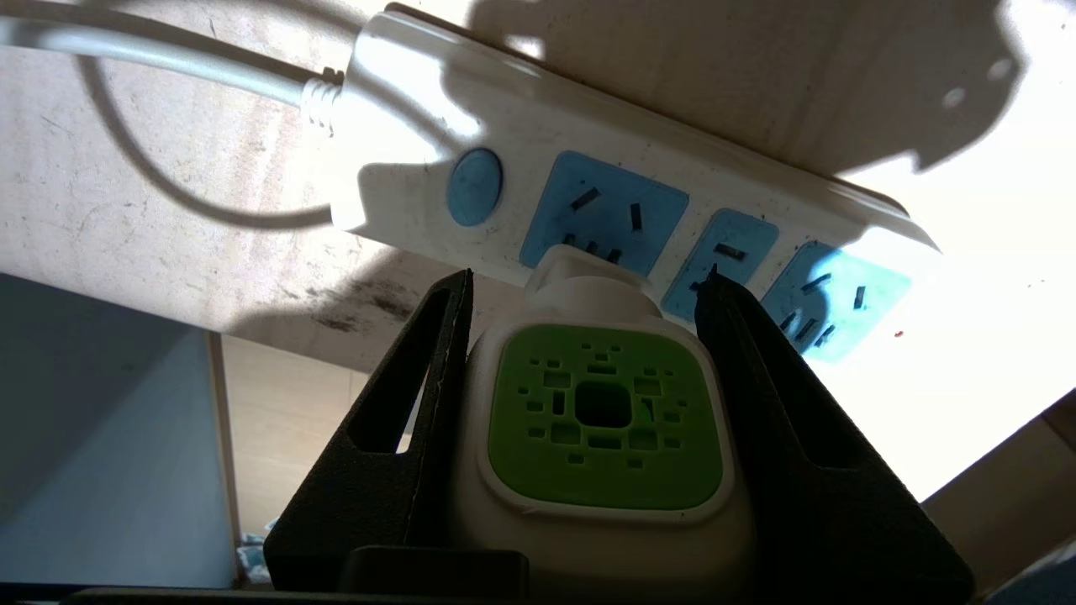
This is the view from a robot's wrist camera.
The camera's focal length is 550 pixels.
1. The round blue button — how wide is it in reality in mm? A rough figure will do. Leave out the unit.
13
